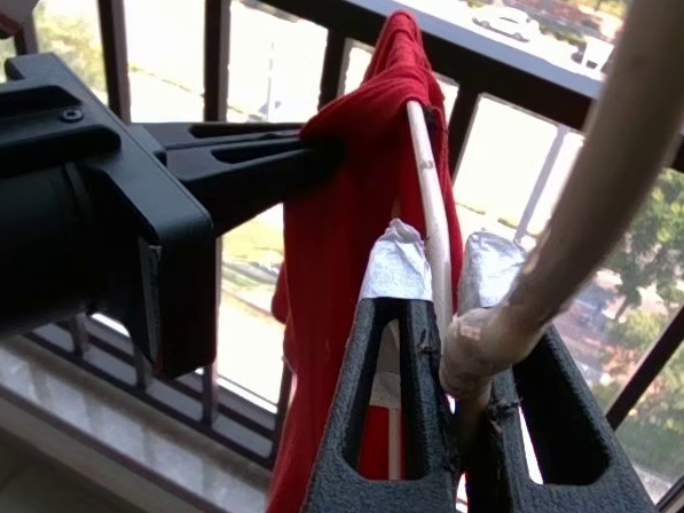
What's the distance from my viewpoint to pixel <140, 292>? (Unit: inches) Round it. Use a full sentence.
The distance from the camera to pixel <140, 292> is 7 in.
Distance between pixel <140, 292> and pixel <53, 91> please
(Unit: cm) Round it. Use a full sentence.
Measured point to point, pixel <140, 292> and pixel <53, 91> are 5 cm apart.
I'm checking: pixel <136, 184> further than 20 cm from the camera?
no
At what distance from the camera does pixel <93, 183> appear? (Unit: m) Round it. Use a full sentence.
Measured from the camera, pixel <93, 183> is 0.18 m away.
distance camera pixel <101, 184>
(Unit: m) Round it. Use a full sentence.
The estimated depth of pixel <101, 184> from the camera is 0.17 m.
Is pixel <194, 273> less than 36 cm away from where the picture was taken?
yes
